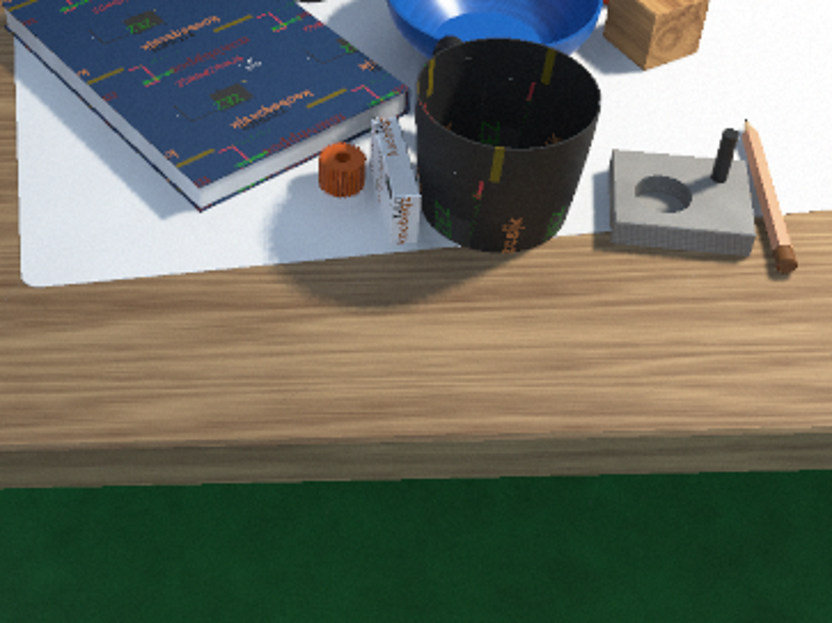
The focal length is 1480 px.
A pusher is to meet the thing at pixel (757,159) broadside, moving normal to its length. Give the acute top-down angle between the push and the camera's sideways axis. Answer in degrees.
5°
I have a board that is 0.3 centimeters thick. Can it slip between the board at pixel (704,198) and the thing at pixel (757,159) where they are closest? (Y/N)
Y
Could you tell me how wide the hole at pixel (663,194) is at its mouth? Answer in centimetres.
2.8 centimeters
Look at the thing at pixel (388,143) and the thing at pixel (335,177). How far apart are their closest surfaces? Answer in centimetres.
0.5 centimeters
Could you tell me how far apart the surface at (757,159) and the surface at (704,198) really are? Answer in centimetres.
5.1 centimeters
